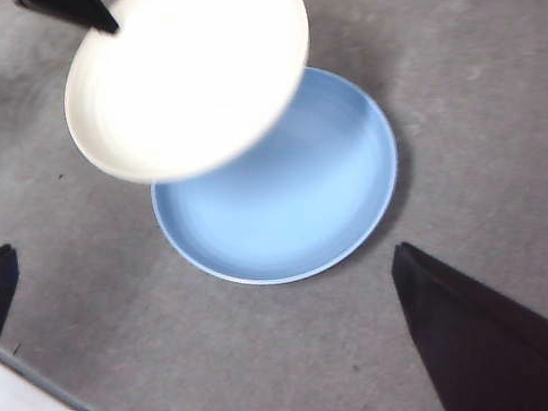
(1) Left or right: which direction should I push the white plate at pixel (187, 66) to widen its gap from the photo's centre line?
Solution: left
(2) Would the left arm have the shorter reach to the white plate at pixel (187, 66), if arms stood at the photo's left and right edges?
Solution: yes
